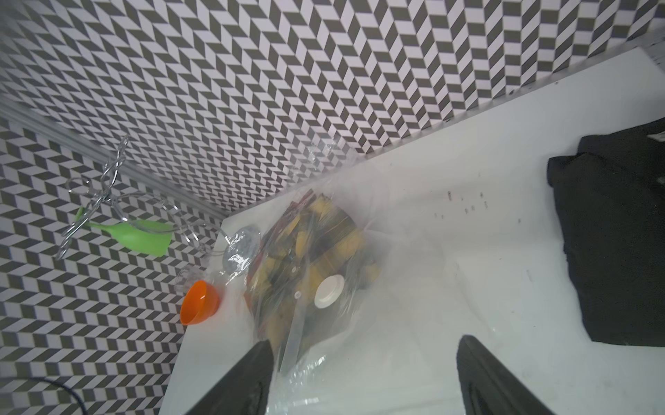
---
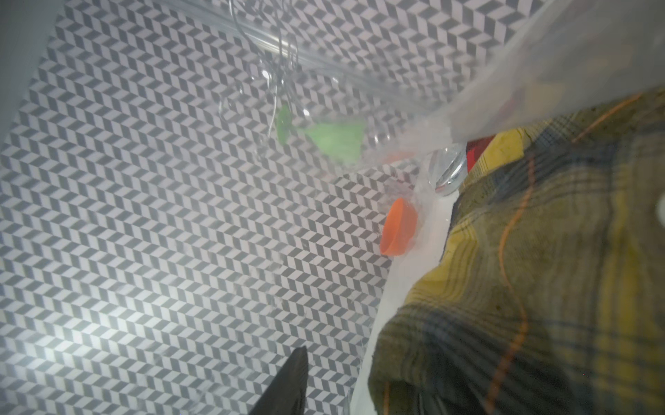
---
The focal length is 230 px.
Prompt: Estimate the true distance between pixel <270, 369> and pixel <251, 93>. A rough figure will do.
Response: Approx. 0.62 meters

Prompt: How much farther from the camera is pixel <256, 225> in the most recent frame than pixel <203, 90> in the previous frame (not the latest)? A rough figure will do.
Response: 0.09 meters

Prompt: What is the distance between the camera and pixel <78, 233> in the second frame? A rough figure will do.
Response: Approx. 0.51 meters

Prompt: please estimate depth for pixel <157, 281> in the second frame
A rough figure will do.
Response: Approx. 0.52 meters

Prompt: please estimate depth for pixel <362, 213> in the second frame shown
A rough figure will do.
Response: Approx. 0.59 meters

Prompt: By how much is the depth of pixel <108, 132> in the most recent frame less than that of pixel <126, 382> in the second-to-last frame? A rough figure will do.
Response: 0.08 meters

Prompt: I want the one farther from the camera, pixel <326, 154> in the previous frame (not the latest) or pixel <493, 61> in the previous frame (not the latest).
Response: Pixel <326, 154> in the previous frame (not the latest)

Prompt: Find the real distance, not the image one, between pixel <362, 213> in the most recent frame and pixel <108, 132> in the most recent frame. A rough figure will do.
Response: Approx. 0.61 meters

